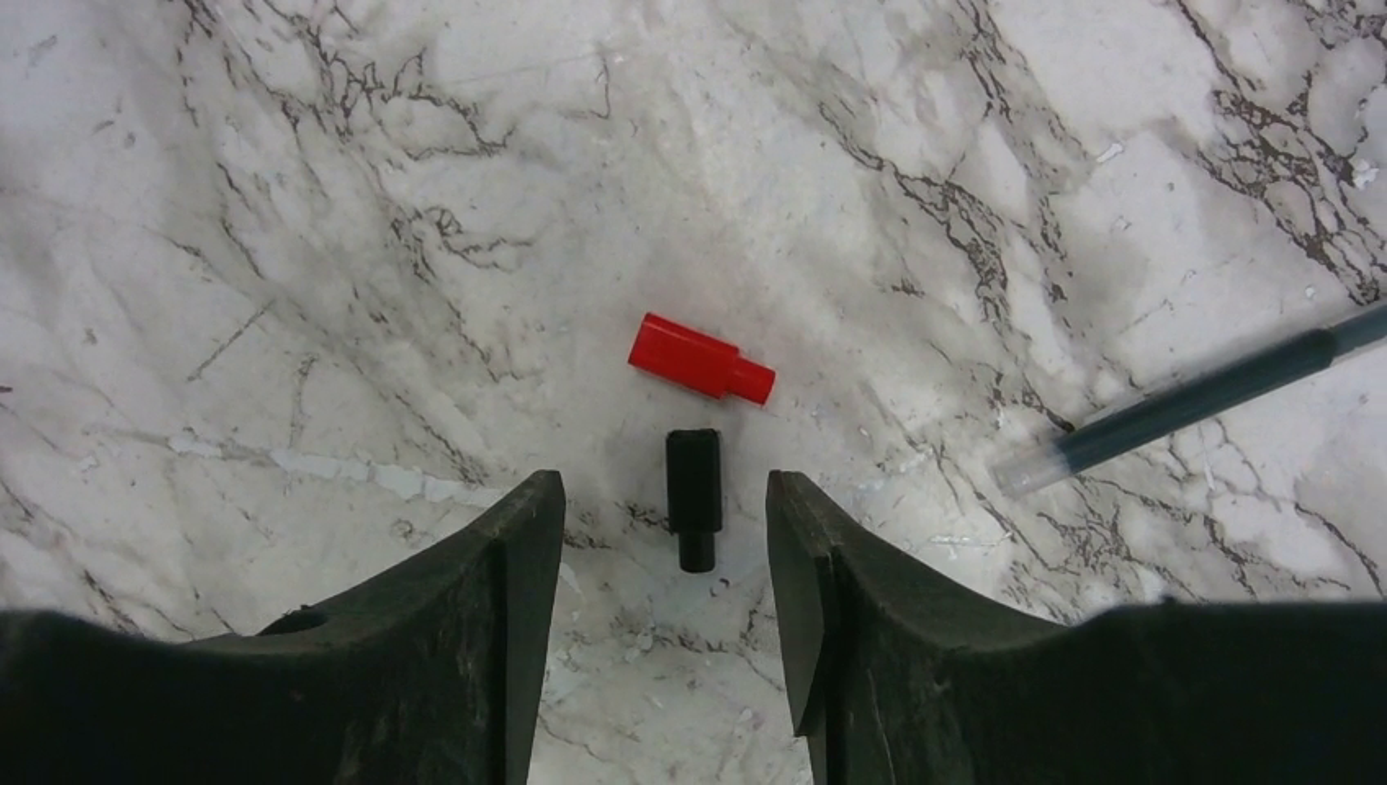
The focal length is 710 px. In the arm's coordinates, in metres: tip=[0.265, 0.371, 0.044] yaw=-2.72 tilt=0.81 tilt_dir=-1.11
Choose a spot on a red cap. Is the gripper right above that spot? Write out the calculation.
Red cap: pixel (676, 352)
Where the gripper would land: (673, 468)
Error right in the picture ≈ 0.001 m
Error up in the picture ≈ 0.027 m
Picture right, in the arm's axes = (cos(yaw), sin(yaw)) = (cos(-2.72), sin(-2.72)) = (-0.912, -0.409)
Picture up, in the arm's axes = (-sin(yaw), cos(yaw)) = (0.409, -0.912)
Move = error right × picture right + error up × picture up = 0.001 × (-0.912, -0.409) + 0.027 × (0.409, -0.912) = (0.010, -0.025) m
New position = tip + move = (0.265, 0.371) + (0.010, -0.025) = (0.275, 0.346) m
Length of the move = √(0.010² + (-0.025)²) = 0.027 m
Lined up (within 0.02 m)? 0.027 ≥ 0.02, so no
